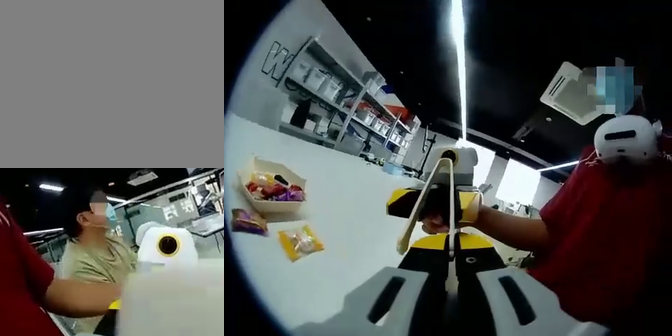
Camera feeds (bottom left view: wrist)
pixel <132, 199> vs pixel <177, 209> nearer: pixel <177, 209>
depth order pixel <39, 183> vs pixel <133, 191> - farther: pixel <133, 191>
closer to camera (pixel <174, 193> vs pixel <58, 245>): pixel <174, 193>
Euclidean pixel <174, 193>–pixel <132, 199> (meters): 1.31
pixel <194, 169> depth from viewpoint (meters): 0.89
pixel <133, 191> ↔ pixel <177, 209> distance (meters): 1.34
range pixel <194, 169> to pixel <39, 183> (meters): 3.65
